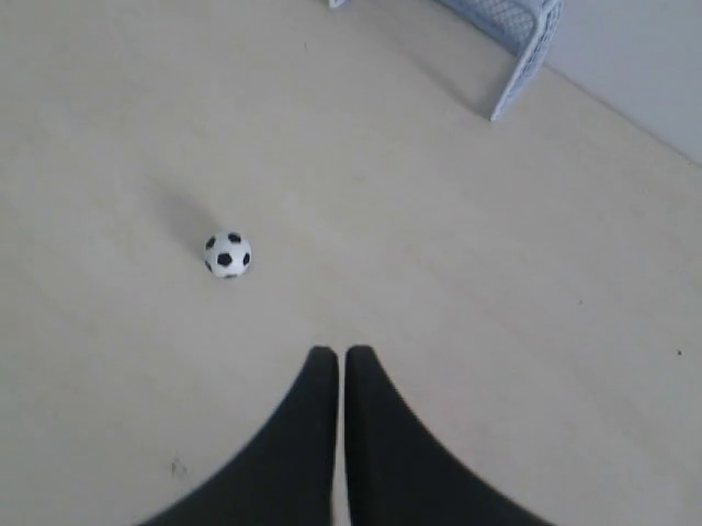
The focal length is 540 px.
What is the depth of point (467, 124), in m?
0.504
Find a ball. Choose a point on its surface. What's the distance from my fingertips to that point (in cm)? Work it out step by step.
Where the fingertips would meet: at (346, 383), depth ≈ 12.0 cm
Ball: at (227, 251), depth ≈ 40.1 cm
Ahead = object depth − fingertip depth = 40.1 − 12.0 = 28.1 cm
Right of the fingertips ≈ -8.9 cm
Down from the fingertips ≈ -2.3 cm
Total distance = √(ahead² + right² + down²) = √(28.1² + (-8.9)² + (-2.3)²) = 29.6 cm
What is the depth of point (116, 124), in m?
0.475
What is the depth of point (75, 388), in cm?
38.7
